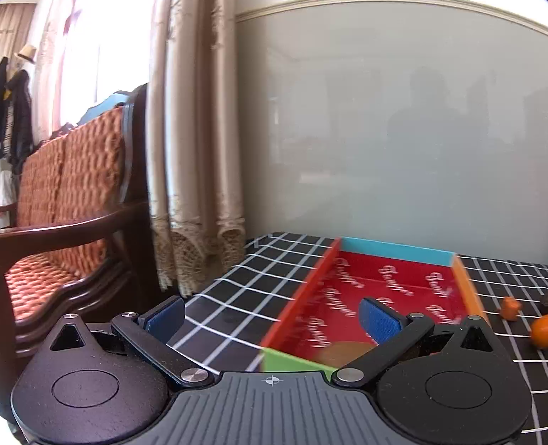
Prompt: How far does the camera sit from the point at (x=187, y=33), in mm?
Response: About 433 mm

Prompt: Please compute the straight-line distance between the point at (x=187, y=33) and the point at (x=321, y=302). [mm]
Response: About 565 mm

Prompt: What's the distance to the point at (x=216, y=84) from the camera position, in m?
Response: About 0.500 m

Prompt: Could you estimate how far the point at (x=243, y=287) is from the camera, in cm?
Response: About 34.1 cm

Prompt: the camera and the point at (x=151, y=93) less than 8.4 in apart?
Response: No

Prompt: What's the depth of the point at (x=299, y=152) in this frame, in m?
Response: About 0.559 m

